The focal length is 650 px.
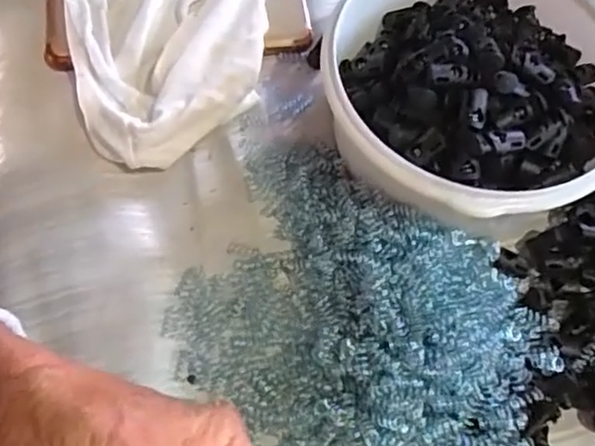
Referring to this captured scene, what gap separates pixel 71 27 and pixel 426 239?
244mm

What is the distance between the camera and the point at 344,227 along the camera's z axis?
342mm

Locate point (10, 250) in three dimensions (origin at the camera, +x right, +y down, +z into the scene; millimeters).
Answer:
(-158, 15, 362)

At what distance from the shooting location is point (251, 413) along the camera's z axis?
0.324 meters

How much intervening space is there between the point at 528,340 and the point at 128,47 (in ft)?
0.899

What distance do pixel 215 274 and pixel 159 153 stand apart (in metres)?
0.075

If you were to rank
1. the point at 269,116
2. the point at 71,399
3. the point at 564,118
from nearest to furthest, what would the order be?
the point at 71,399, the point at 564,118, the point at 269,116

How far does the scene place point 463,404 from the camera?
1.016 ft

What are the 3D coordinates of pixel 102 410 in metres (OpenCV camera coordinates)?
(-0.071, 0.068, 0.243)

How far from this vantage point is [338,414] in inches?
12.30

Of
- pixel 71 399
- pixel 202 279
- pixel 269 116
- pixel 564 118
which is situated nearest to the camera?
pixel 71 399

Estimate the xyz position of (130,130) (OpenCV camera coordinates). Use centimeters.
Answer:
(-9.1, -5.1, 35.4)

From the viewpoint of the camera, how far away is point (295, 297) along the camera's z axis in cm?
34.5

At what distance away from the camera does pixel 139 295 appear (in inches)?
13.51

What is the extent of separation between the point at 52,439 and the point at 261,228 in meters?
0.160

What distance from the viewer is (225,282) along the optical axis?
0.352 meters

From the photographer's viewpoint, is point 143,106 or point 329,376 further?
point 143,106

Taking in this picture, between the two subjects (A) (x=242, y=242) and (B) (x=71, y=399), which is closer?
(B) (x=71, y=399)

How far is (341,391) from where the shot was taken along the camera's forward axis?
0.315 meters

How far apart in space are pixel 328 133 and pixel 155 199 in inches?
4.22

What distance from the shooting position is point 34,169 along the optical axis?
37.9 cm

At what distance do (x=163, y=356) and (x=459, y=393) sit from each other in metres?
0.146
